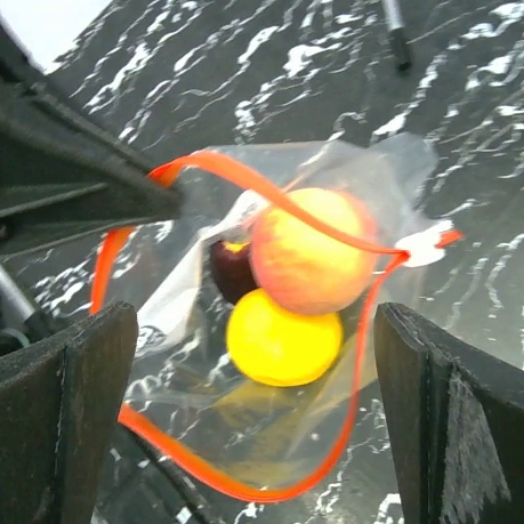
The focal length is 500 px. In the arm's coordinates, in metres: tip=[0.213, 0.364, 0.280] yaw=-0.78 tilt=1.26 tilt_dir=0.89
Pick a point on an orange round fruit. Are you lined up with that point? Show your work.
Orange round fruit: at (312, 272)
Going straight down, the gripper lands at: (358, 393)
Gap right in the image ≈ -0.008 m
Gap up in the image ≈ 0.057 m
Image right, in the arm's axes = (cos(yaw), sin(yaw)) = (cos(-0.78), sin(-0.78)) = (0.711, -0.703)
Image up, in the arm's axes = (-sin(yaw), cos(yaw)) = (0.703, 0.711)
Move = gap right × image right + gap up × image up = -0.008 × (0.711, -0.703) + 0.057 × (0.703, 0.711) = (0.034, 0.046) m
New position = tip + move = (0.213, 0.364) + (0.034, 0.046) = (0.247, 0.410) m
Distance to move = √(0.034² + 0.046²) = 0.057 m
Lined up (within 0.02 m)? 0.057 ≥ 0.02, so no
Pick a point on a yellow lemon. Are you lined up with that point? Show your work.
Yellow lemon: at (282, 344)
Going straight down, the gripper lands at: (358, 393)
Gap right in the image ≈ -0.039 m
Gap up in the image ≈ 0.026 m
Image right, in the arm's axes = (cos(yaw), sin(yaw)) = (cos(-0.78), sin(-0.78)) = (0.711, -0.703)
Image up, in the arm's axes = (-sin(yaw), cos(yaw)) = (0.703, 0.711)
Move = gap right × image right + gap up × image up = -0.039 × (0.711, -0.703) + 0.026 × (0.703, 0.711) = (-0.009, 0.046) m
New position = tip + move = (0.213, 0.364) + (-0.009, 0.046) = (0.204, 0.410) m
Distance to move = √((-0.009)² + 0.046²) = 0.047 m
Lined up (within 0.02 m)? 0.047 ≥ 0.02, so no
